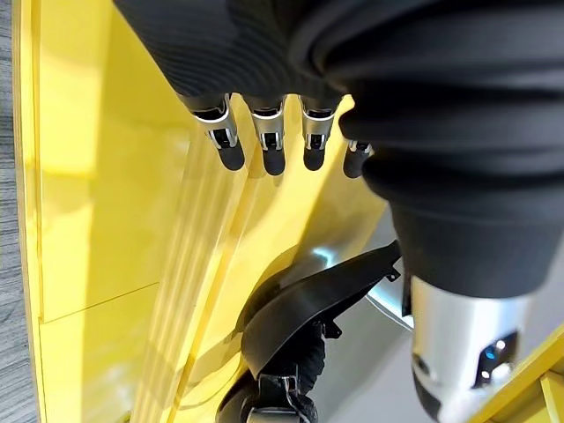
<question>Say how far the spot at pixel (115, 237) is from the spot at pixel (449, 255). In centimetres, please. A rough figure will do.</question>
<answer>Just about 68 cm.</answer>
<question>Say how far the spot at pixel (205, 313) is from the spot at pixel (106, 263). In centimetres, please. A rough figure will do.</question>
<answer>Just about 52 cm.</answer>
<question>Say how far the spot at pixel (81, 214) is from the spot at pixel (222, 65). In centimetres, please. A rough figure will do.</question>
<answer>Just about 58 cm.</answer>
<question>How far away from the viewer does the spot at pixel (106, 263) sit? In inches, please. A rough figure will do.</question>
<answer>Roughly 24 in.</answer>
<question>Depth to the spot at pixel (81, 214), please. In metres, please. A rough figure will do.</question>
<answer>It's roughly 0.52 m from the lens.</answer>
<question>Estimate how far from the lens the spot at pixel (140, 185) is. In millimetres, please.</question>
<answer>Maybe 581 mm.</answer>
